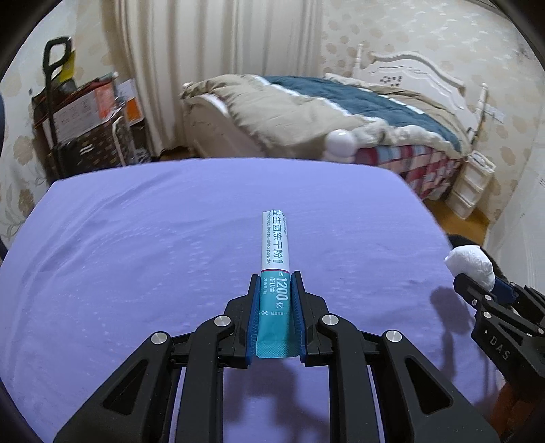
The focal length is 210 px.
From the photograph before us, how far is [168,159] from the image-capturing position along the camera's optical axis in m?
1.60

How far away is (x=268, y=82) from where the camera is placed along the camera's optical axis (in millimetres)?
893

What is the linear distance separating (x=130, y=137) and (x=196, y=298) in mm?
1531

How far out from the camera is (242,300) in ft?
0.30

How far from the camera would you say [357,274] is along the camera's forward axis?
18.0cm

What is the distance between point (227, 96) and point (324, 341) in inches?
32.44

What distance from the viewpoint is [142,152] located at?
1.39 meters

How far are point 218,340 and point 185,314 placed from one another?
98mm

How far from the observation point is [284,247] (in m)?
0.13

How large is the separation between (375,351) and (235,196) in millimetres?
229

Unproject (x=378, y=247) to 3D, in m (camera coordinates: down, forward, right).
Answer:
(0.020, 0.203, 0.111)

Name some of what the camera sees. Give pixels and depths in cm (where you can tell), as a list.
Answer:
- paper ball (472, 264)
- bed (341, 112): 46.1 cm
- purple table cover (136, 245): 18.9 cm

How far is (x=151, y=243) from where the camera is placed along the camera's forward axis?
19.4 centimetres

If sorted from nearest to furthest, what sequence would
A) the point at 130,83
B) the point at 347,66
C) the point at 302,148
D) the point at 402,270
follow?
the point at 402,270 → the point at 302,148 → the point at 130,83 → the point at 347,66

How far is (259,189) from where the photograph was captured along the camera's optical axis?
10.49 inches

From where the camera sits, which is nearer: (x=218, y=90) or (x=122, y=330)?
(x=122, y=330)

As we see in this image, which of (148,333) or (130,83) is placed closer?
(148,333)

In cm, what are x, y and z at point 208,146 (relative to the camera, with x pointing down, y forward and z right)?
(-50.6, 117.0, -41.0)
